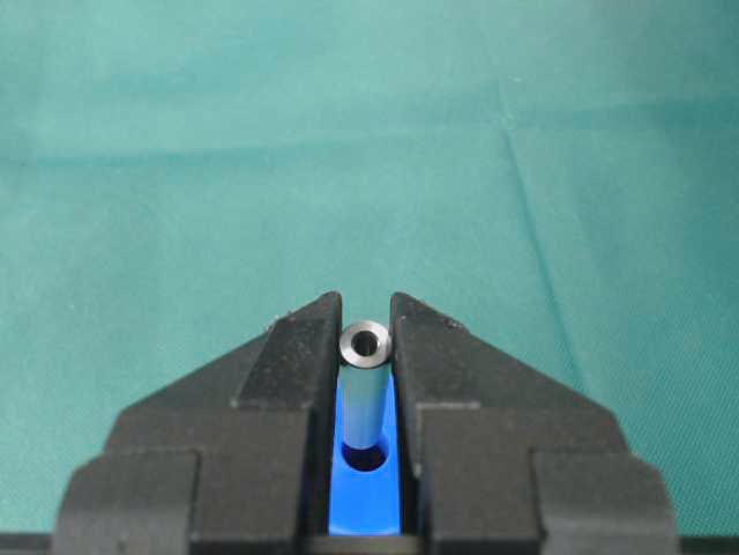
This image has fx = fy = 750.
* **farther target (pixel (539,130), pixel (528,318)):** pixel (539,130)
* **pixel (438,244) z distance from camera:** 0.306 m
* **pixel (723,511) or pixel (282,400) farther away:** pixel (723,511)
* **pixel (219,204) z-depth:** 0.317 m
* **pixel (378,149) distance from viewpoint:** 0.333 m
